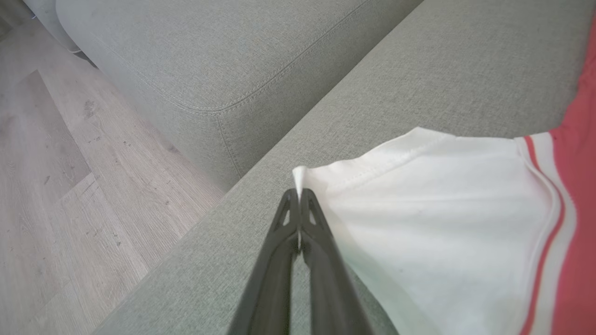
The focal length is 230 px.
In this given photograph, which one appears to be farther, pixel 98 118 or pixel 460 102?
pixel 98 118

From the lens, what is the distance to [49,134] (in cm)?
88.1

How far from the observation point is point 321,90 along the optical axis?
1.088ft

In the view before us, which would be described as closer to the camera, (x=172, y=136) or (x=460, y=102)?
(x=460, y=102)

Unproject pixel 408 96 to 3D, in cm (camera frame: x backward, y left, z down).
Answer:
(-18.4, -9.0, -6.6)

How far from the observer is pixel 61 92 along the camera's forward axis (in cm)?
102.7

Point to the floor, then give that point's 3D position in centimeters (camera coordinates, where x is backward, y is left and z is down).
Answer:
(70, 186), at (-71.7, 75.4, 2.9)

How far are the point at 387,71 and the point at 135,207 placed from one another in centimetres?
71.5

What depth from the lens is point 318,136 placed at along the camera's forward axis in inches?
7.75

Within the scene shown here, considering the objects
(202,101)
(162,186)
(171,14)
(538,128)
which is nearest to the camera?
(538,128)

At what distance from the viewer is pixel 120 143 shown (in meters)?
0.776

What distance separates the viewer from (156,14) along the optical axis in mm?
389

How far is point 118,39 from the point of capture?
1.330 feet

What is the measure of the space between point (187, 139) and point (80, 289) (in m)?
0.549

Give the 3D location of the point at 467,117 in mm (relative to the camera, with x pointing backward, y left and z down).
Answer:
(-158, -121, -43)

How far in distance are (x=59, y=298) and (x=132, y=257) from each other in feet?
0.706

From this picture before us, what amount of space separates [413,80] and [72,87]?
1.485 m

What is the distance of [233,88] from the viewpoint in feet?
0.932
